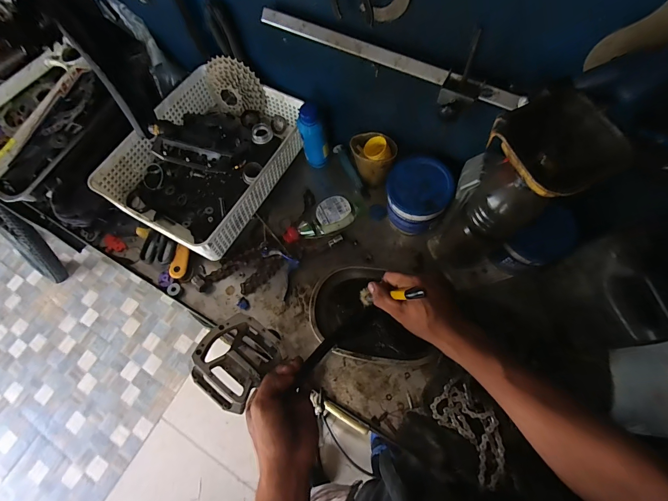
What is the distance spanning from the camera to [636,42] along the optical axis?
0.30 m

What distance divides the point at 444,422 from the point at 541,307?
0.24 metres

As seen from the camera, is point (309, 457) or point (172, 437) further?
point (172, 437)

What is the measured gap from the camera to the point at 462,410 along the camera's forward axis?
0.50 m

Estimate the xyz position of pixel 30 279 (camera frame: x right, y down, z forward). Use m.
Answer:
(-1.442, 0.139, 1.611)

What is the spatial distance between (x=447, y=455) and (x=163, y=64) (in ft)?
2.91

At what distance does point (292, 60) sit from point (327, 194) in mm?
236

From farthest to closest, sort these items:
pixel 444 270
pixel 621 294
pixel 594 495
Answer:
1. pixel 444 270
2. pixel 621 294
3. pixel 594 495

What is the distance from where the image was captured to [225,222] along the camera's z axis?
536 millimetres

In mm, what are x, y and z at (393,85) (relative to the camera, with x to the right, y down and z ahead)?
(84, -233, 479)

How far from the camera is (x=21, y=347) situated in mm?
1470

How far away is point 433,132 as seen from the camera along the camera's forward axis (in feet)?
1.65

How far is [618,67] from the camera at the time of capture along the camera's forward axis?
32.2 centimetres

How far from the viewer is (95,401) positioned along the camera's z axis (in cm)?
138.8

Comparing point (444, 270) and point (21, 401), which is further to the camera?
point (21, 401)

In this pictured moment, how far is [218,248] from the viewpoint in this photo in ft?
1.82

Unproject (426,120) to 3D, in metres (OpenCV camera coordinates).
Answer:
(0.134, -0.189, 0.491)

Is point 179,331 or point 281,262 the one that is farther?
point 179,331

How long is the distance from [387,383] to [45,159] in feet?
2.37

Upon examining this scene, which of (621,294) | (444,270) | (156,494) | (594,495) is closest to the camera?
(594,495)

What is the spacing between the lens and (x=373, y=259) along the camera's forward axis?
0.61 meters

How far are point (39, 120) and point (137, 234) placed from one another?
0.875 ft

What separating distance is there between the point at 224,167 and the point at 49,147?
0.48 meters
